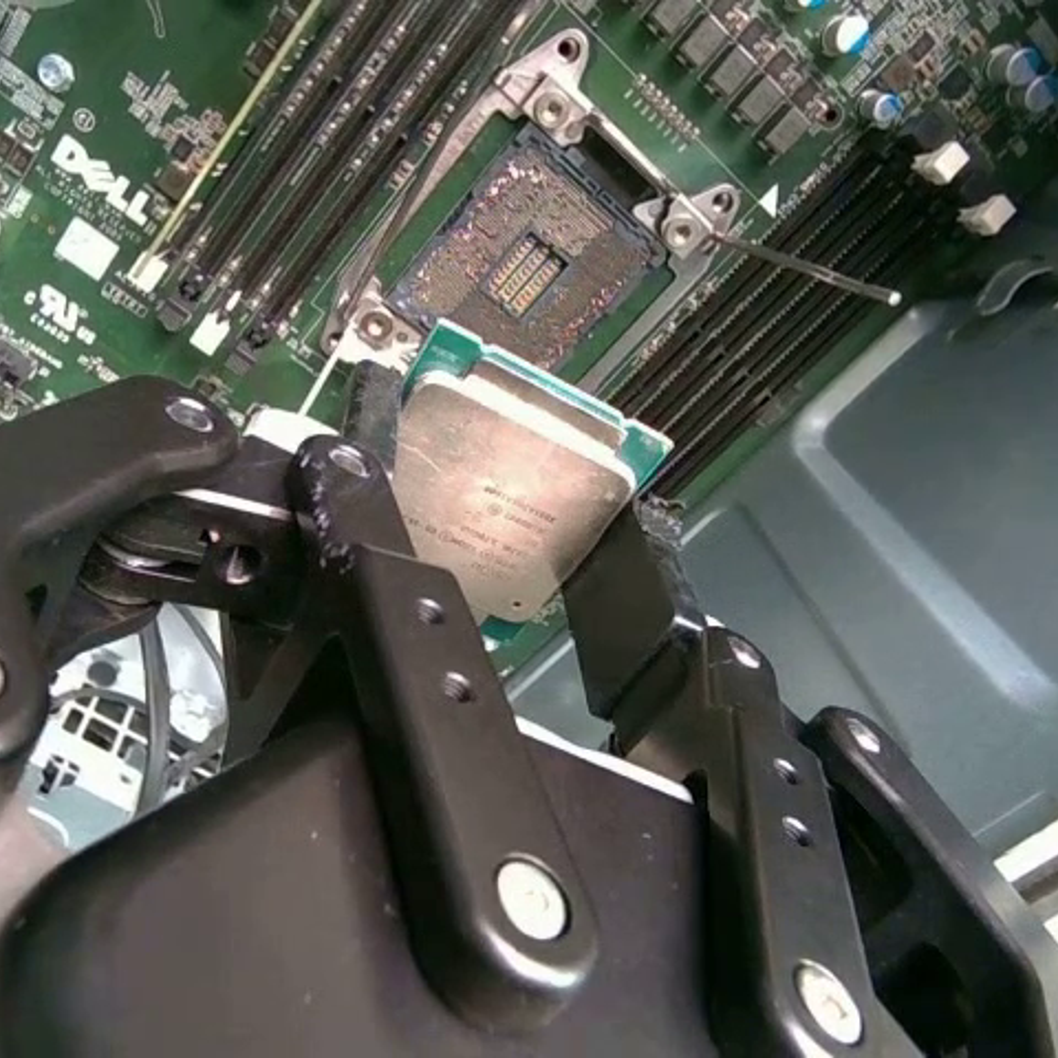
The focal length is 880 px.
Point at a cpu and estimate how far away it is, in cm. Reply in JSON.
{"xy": [514, 492], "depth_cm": 14.4}
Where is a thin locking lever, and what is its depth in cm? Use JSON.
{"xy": [818, 270], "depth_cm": 23.9}
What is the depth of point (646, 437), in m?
0.147
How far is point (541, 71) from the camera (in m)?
0.210
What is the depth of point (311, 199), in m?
0.222
